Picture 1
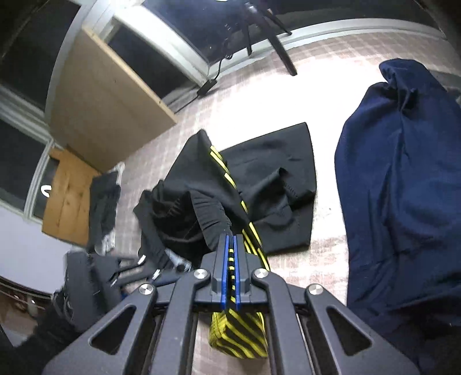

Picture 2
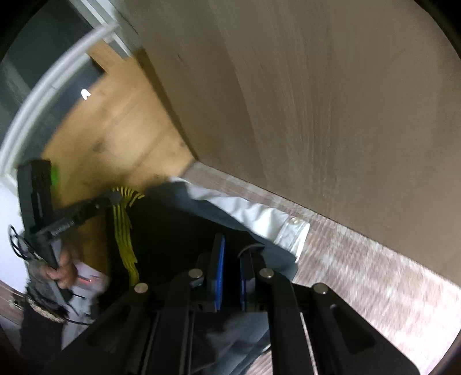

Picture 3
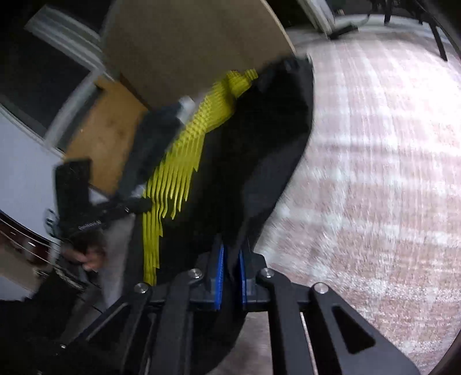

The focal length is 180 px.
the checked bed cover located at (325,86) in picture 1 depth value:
21.7 cm
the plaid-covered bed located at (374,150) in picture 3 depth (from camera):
13.1 cm
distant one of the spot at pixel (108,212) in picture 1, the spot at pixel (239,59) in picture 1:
the spot at pixel (108,212) in picture 1
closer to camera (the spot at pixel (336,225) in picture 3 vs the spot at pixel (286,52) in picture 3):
the spot at pixel (336,225) in picture 3
